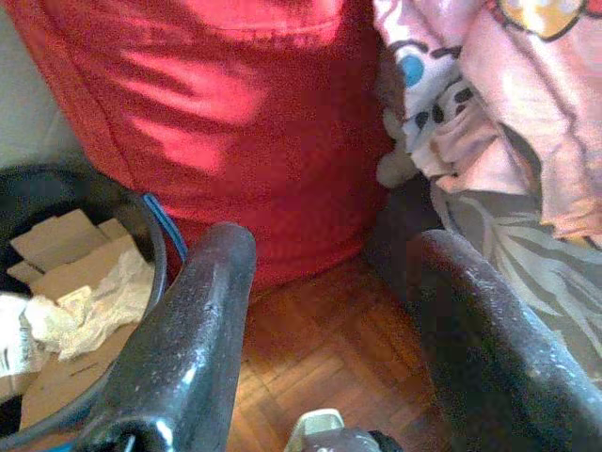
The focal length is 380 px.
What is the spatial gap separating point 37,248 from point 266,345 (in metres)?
0.351

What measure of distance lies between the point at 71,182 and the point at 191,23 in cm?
28.0

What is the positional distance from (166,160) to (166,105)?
0.212 feet

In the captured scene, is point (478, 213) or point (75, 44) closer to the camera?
point (75, 44)

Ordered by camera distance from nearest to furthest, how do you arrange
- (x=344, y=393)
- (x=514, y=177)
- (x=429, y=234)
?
(x=429, y=234), (x=514, y=177), (x=344, y=393)

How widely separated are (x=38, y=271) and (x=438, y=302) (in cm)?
55.0

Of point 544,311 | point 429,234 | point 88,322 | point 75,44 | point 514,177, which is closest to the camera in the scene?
point 429,234

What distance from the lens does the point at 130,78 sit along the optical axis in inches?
11.56

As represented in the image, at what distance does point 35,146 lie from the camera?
43.5 cm

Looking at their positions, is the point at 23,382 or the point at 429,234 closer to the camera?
the point at 429,234

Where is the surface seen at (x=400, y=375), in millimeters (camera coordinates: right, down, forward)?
(158, 239, 601)

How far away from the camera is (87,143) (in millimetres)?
368

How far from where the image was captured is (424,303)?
9.4 cm

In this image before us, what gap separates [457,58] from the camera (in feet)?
1.044

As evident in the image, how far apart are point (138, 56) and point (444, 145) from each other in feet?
0.879

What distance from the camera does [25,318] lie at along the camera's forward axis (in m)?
0.465

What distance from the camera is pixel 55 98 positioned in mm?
327

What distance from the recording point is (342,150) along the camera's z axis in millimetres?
476

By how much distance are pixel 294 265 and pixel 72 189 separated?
0.318 m

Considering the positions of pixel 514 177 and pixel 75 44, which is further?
pixel 514 177

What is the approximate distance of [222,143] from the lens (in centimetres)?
38.4

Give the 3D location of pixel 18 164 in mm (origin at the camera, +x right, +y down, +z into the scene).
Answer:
(-331, -71, 440)

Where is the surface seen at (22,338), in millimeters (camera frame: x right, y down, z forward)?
(-335, 136, 452)
